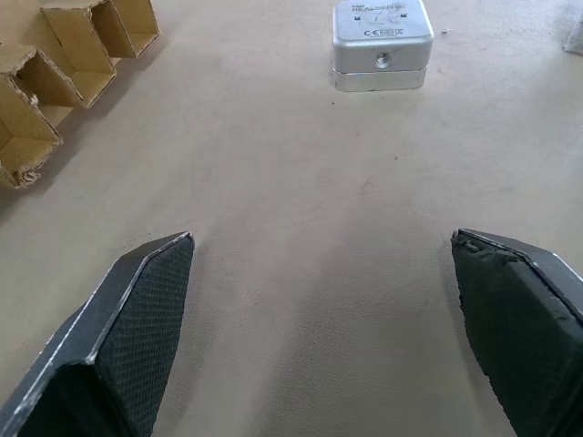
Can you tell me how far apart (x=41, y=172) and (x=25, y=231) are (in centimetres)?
2.9

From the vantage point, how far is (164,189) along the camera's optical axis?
12.8 cm

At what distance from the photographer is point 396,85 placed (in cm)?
14.9

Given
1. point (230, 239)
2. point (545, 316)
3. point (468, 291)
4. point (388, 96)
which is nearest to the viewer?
point (545, 316)

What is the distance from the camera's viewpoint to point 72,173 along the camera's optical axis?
13.7 centimetres

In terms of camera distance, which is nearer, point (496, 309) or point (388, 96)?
point (496, 309)

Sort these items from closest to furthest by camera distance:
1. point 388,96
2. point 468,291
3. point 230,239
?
point 468,291 < point 230,239 < point 388,96

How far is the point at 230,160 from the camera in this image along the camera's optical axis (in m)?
0.133

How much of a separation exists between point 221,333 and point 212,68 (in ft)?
0.422

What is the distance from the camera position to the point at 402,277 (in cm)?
10.1

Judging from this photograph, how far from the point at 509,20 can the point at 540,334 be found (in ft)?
0.577

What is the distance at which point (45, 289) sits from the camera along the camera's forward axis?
10.7cm

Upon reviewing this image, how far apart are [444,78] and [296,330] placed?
0.408 ft

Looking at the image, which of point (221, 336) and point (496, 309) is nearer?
point (496, 309)

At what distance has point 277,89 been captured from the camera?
15.8cm

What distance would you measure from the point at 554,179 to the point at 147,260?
4.94 inches

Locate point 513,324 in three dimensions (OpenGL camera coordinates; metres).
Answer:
(0.044, -0.021, -0.069)

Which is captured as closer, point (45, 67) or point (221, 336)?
point (221, 336)

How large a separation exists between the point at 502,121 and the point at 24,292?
0.172 meters

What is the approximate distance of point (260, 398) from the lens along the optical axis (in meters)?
0.086

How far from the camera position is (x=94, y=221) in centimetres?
12.2

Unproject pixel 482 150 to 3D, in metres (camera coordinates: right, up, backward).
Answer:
(0.069, 0.024, -0.126)

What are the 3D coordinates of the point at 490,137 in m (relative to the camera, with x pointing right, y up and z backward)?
(0.074, 0.029, -0.130)
